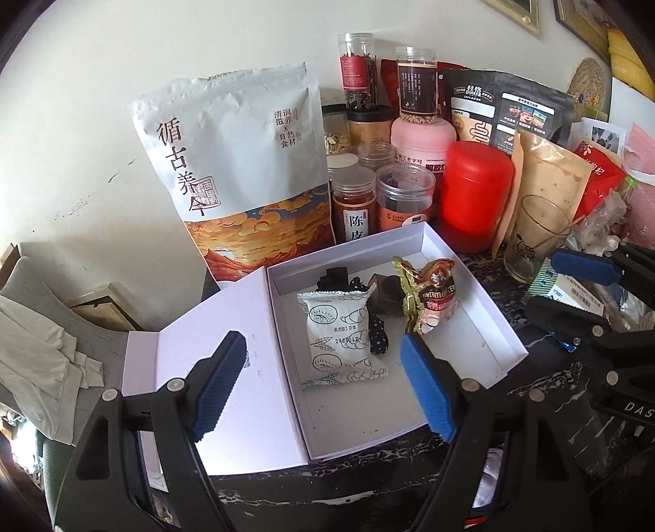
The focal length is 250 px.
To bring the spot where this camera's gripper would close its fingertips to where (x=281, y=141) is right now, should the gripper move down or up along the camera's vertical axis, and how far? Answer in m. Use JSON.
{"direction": "up", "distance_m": 0.157}

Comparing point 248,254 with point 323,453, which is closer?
point 323,453

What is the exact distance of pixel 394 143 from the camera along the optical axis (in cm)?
35.0

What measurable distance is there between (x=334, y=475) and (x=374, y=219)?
323 mm

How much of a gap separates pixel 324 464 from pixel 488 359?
0.21 metres

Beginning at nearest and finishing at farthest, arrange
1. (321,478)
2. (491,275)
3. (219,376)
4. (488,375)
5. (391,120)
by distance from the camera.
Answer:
(219,376), (321,478), (488,375), (491,275), (391,120)

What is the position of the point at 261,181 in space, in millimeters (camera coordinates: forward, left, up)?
(248, 65, 86)

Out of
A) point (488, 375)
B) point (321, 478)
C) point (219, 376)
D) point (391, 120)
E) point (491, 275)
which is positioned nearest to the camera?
point (219, 376)

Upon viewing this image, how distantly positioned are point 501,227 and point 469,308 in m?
0.14

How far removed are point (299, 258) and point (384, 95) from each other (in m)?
0.32

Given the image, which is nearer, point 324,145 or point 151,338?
point 324,145

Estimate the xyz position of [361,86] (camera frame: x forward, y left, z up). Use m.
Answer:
(0.328, -0.060, 0.283)

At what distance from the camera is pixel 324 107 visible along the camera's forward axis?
0.33m

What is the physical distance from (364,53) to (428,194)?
0.846 ft

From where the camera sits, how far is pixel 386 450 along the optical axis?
0.19 m

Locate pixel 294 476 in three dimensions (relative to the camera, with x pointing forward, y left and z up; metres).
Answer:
(0.183, 0.029, -0.213)

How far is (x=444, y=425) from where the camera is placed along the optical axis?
0.204 feet

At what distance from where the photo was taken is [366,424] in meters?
0.21

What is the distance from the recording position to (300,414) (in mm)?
188

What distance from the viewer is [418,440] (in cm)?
19.3

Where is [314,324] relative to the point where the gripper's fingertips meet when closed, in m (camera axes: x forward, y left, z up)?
(0.118, 0.009, -0.027)

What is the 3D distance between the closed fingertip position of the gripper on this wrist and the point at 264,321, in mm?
137

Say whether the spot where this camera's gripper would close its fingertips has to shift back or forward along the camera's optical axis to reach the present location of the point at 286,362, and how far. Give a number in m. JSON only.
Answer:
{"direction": "forward", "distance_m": 0.097}

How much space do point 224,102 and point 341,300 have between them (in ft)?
0.77

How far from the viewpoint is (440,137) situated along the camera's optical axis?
0.999ft

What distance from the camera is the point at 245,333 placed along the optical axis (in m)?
0.25

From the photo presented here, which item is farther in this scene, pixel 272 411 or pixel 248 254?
pixel 248 254
